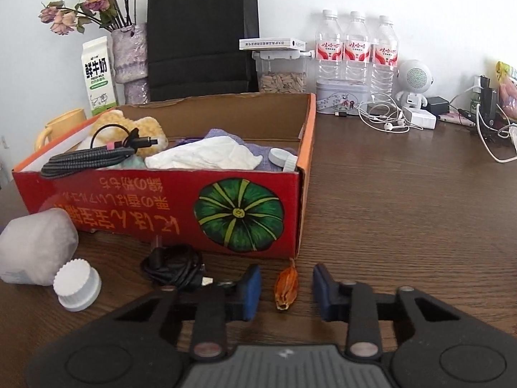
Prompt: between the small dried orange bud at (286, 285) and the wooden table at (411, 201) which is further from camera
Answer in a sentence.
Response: Depth comparison of the small dried orange bud at (286, 285) and the wooden table at (411, 201): the farther is the wooden table.

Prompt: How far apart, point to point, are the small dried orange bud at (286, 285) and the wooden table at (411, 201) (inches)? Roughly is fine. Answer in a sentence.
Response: The small dried orange bud at (286, 285) and the wooden table at (411, 201) sit about 7 inches from each other.

